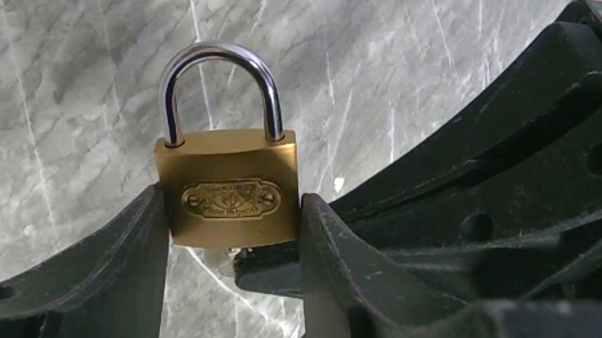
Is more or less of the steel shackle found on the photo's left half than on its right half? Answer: more
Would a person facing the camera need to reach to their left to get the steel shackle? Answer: no
